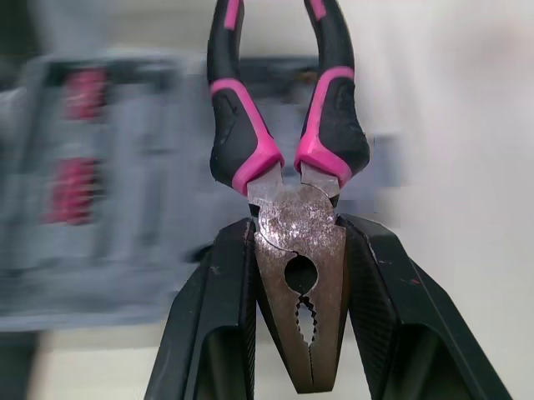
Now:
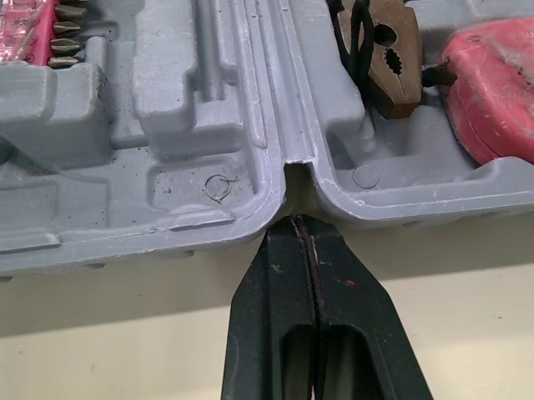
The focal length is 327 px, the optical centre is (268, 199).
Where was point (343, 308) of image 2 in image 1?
on the gripper
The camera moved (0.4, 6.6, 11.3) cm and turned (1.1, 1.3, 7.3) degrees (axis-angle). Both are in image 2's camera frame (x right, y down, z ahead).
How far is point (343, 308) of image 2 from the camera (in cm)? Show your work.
In image 1: it moves with the camera, so can't triangulate
Depth ≈ 5.9 cm
